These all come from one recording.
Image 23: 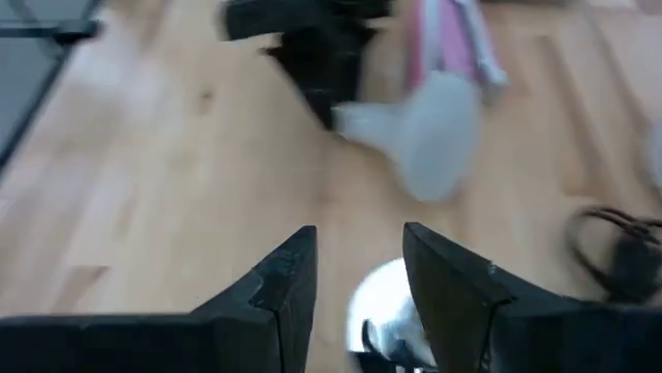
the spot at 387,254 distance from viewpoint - 0.248 m.
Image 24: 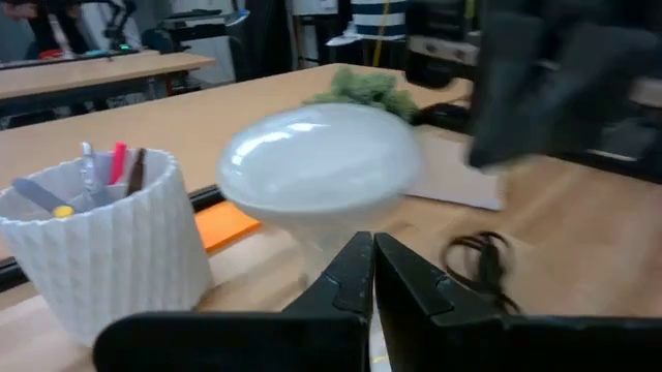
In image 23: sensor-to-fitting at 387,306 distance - 0.230 m.
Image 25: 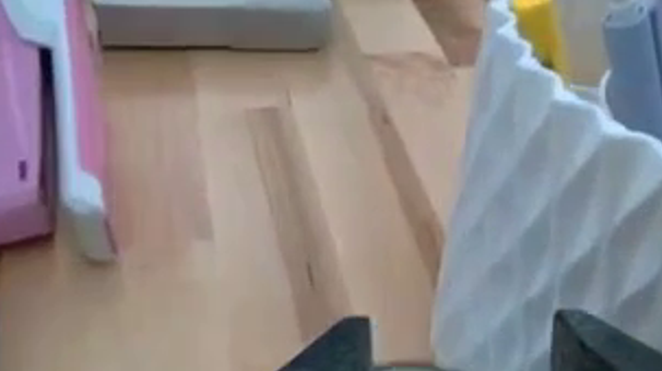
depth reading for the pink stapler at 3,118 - 0.275 m.
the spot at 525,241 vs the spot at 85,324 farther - The spot at 85,324.
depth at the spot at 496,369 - 0.178 m.
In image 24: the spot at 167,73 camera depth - 2.122 m.
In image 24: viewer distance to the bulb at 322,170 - 0.133 m.
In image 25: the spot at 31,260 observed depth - 0.260 m.
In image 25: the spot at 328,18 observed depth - 0.370 m.
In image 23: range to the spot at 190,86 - 0.347 m.
